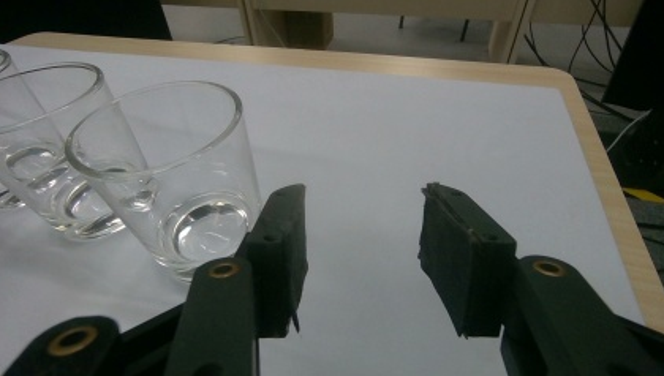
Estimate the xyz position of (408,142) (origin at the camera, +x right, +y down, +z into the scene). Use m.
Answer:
(0.060, -0.035, 0.268)

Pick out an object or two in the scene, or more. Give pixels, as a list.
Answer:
- clear glass (165, 171)

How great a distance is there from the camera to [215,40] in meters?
2.228

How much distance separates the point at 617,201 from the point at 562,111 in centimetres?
9.1

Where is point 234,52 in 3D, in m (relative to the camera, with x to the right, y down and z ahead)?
(-0.131, -0.182, 0.463)

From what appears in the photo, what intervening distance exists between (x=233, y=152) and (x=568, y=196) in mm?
209

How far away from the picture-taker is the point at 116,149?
0.168m

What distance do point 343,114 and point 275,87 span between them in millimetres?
87

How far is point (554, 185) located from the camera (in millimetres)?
227

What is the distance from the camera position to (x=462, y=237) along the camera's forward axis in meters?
0.074

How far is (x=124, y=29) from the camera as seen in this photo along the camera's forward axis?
1.357 metres

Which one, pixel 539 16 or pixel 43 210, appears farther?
pixel 539 16

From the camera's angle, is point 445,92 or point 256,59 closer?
point 445,92

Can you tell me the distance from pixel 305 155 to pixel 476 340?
0.166 m

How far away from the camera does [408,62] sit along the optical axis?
0.414 metres

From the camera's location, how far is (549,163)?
9.57 inches

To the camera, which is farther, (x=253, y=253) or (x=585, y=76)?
(x=585, y=76)

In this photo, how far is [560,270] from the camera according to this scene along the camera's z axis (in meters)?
0.066
